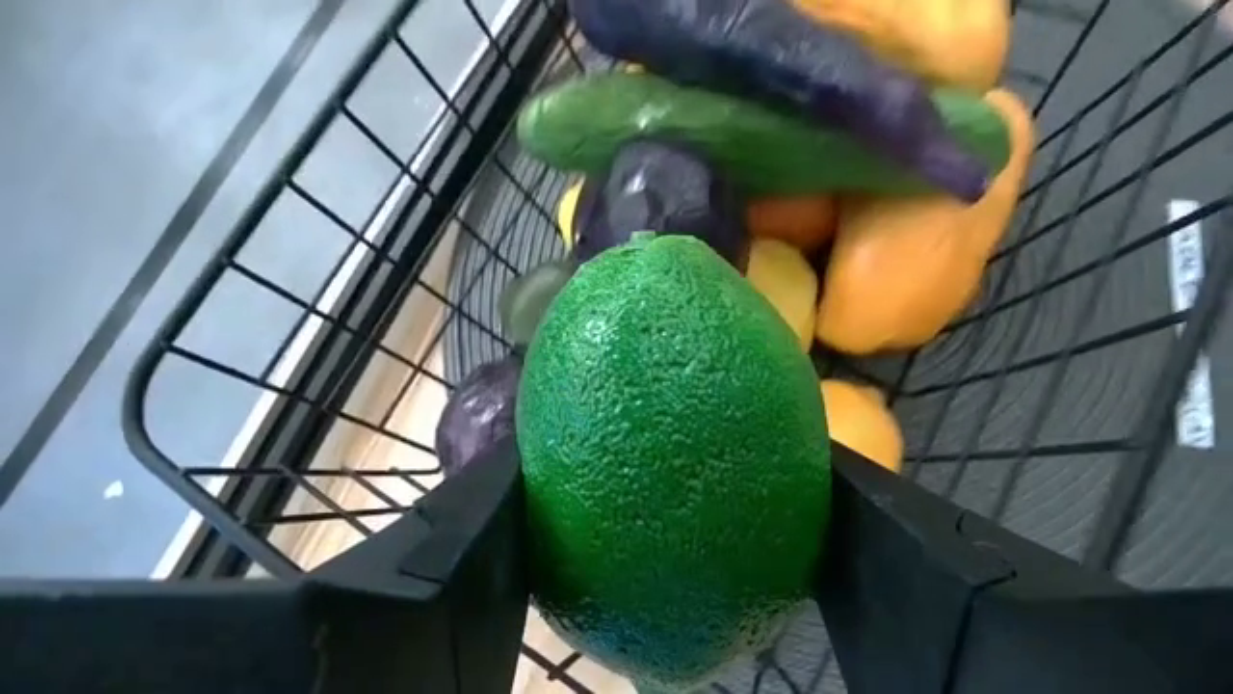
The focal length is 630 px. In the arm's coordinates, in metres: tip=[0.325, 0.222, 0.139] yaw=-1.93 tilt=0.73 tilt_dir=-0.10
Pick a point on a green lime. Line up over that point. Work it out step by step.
Green lime: pixel (671, 453)
Spot straight below the gripper: (678, 461)
Gap right in the image ≈ 0.003 m
Gap up in the image ≈ -0.005 m
Image right, in the arm's axes = (cos(yaw), sin(yaw)) = (cos(-1.93), sin(-1.93)) = (-0.352, -0.936)
Image up, in the arm's axes = (-sin(yaw), cos(yaw)) = (0.936, -0.352)
Move = gap right × image right + gap up × image up = 0.003 × (-0.352, -0.936) + (-0.005) × (0.936, -0.352) = (-0.006, -0.001) m
Goal = tip + move = (0.325, 0.222) + (-0.006, -0.001) = (0.319, 0.221) m
Distance to move = √((-0.006)² + (-0.001)²) = 0.006 m
Lined up before moving (within 0.02 m)? 0.006 < 0.02, so yes
